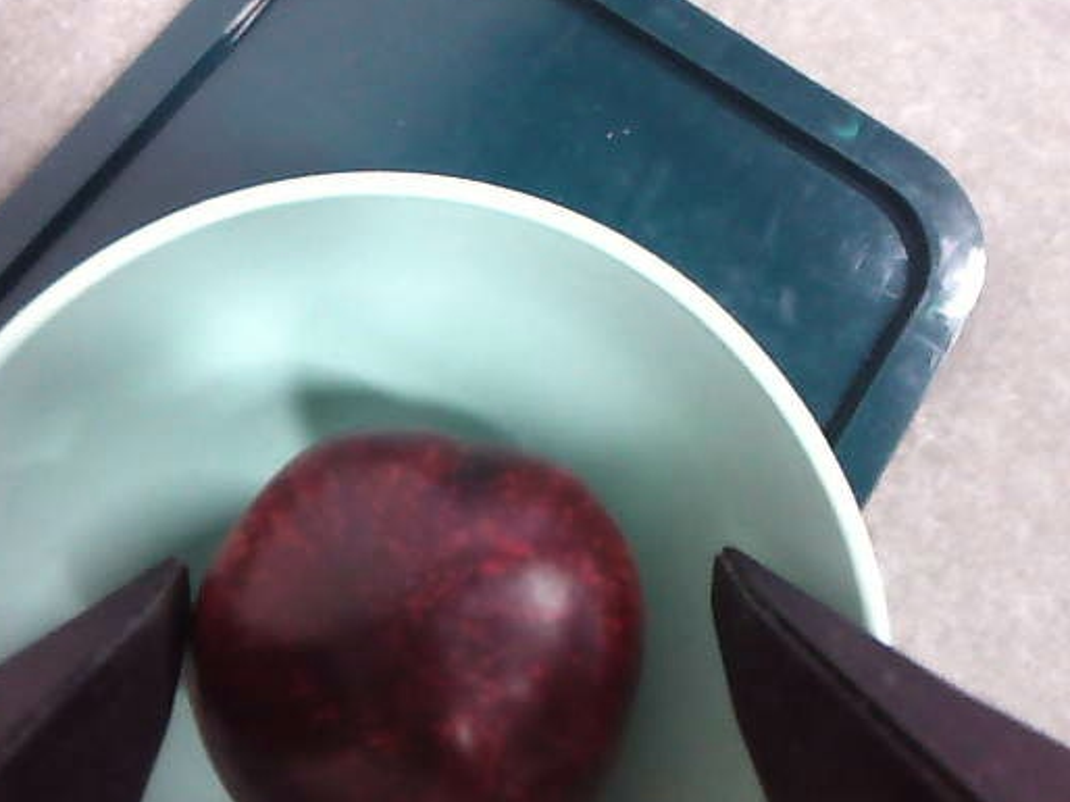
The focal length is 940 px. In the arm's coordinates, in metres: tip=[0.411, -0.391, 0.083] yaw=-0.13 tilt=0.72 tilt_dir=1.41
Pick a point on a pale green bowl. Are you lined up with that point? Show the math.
Pale green bowl: at (46, 417)
Where the gripper would land if it went straight down: (462, 580)
Error right in the image ≈ -0.056 m
Error up in the image ≈ 0.022 m
Image right, in the arm's axes = (cos(yaw), sin(yaw)) = (cos(-0.13), sin(-0.13)) = (0.992, -0.130)
Image up, in the arm's axes = (-sin(yaw), cos(yaw)) = (0.130, 0.992)
Move = error right * image right + error up * image up = -0.056 * (0.992, -0.130) + 0.022 * (0.130, 0.992) = (-0.053, 0.029) m
New position = tip + move = (0.411, -0.391) + (-0.053, 0.029) = (0.358, -0.362) m
Length of the move = sqrt((-0.053)^2 + 0.029^2) = 0.060 m
Lined up (within 0.02 m)? 0.060 >= 0.02, so no
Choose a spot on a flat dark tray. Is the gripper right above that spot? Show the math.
Flat dark tray: at (773, 207)
Where the gripper would land if it went straight down: (462, 580)
Error right in the image ≈ 0.065 m
Error up in the image ≈ 0.080 m
Image right, in the arm's axes = (cos(yaw), sin(yaw)) = (cos(-0.13), sin(-0.13)) = (0.992, -0.130)
Image up, in the arm's axes = (-sin(yaw), cos(yaw)) = (0.130, 0.992)
Move = error right * image right + error up * image up = 0.065 * (0.992, -0.130) + 0.080 * (0.130, 0.992) = (0.075, 0.071) m
New position = tip + move = (0.411, -0.391) + (0.075, 0.071) = (0.486, -0.320) m
Length of the move = sqrt(0.075^2 + 0.071^2) = 0.103 m
Lined up (within 0.02 m)? 0.103 >= 0.02, so no
